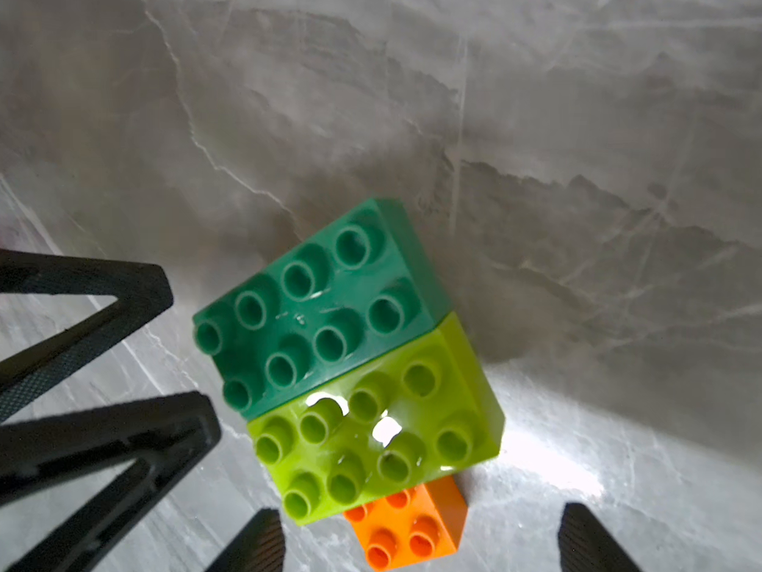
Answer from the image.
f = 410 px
* **Own-frame vertical end effector shift toward the lime green brick near [398, 423]:** up
* **the orange brick near [410, 524] ahead of fingertips along the tool axis:** 0.023 meters
* **fingertips to the lime green brick near [398, 423] along approach axis:** 0.015 meters
